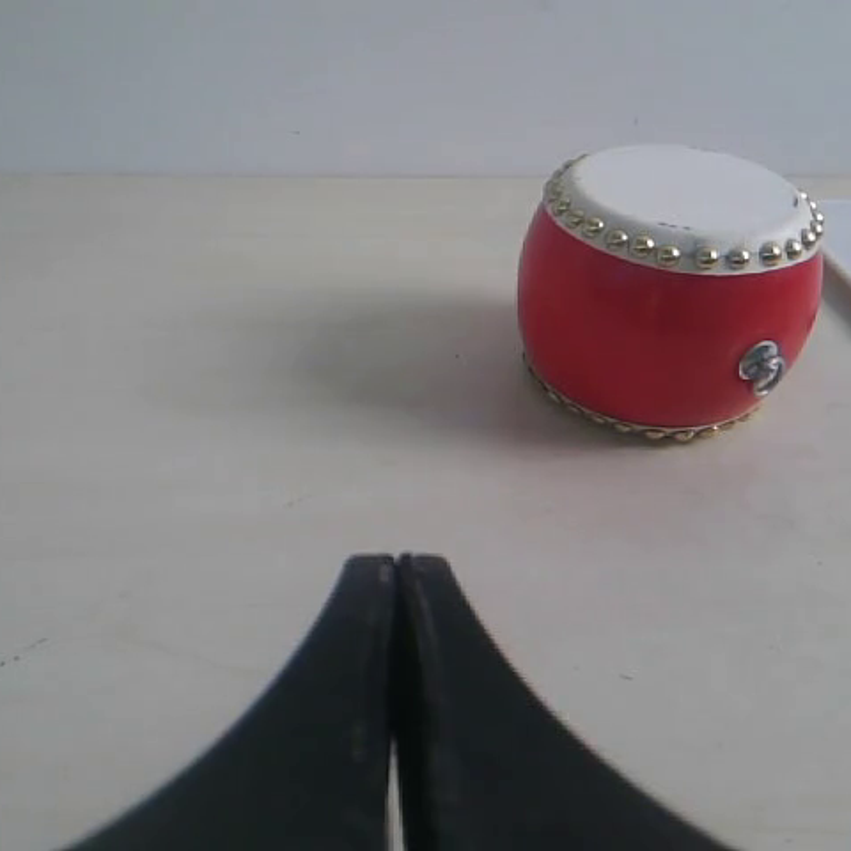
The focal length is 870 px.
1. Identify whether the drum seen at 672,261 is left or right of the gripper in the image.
right
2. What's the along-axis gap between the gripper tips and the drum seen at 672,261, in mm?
243
